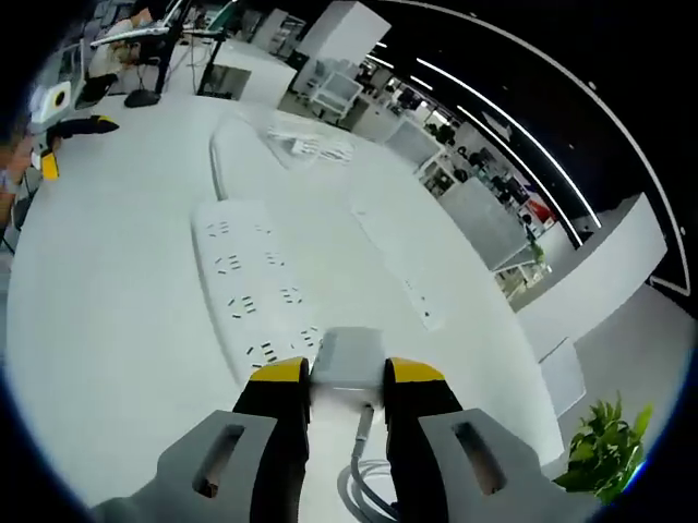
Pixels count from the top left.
> Depth estimate for the long slot cover seen at column 398, row 253, please.
1) 43 cm
2) 85 cm
3) 170 cm
4) 21 cm
1
> the coil seen at column 309, row 146 or the white power strip seen at column 257, row 292 nearer to camera
1) the white power strip
2) the coil
1
> What is the depth separation between the white charger seen at column 347, row 351 and point column 514, row 272, the farther of the two?
1) 53 cm
2) 189 cm
3) 124 cm
4) 81 cm
2
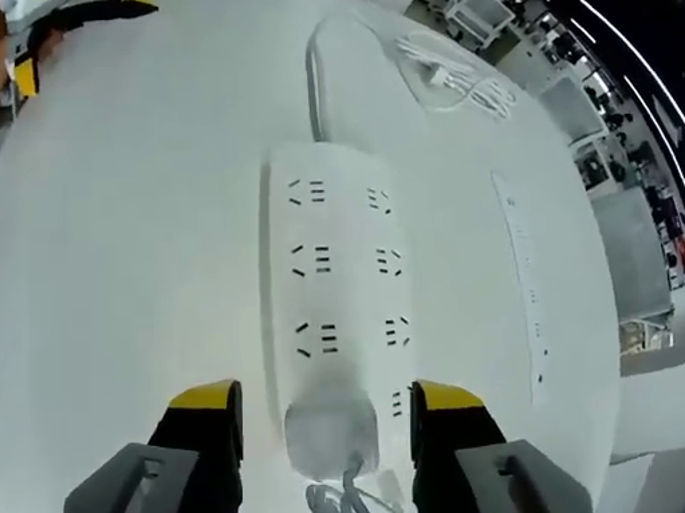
> Depth estimate for point column 434, row 343, please.
1) 32 cm
2) 20 cm
2
> the desk seen at column 128, row 251 or point column 546, row 306 nearer to camera
1) the desk seen at column 128, row 251
2) point column 546, row 306
1
